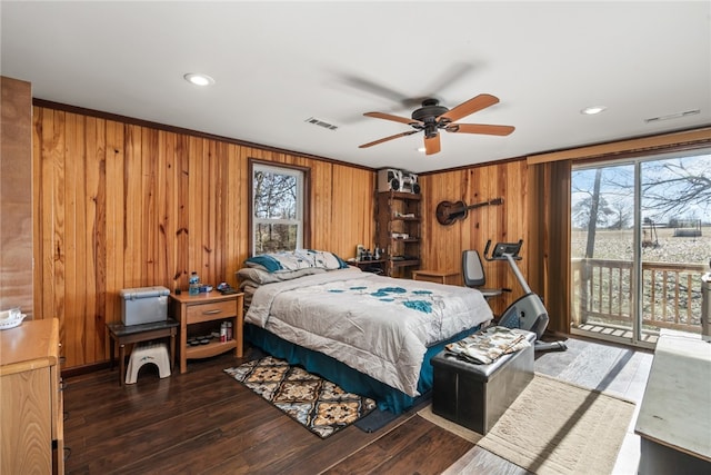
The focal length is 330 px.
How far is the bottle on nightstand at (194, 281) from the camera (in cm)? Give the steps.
Opposite edges: (193, 271), (193, 295)
Actual size ≈ 24.1 cm
Apparent size = 295 − 271 = 24 px
Distance from the camera = focal length × actual size / apparent size = 330 × 24.1 / 24 = 331.4 cm
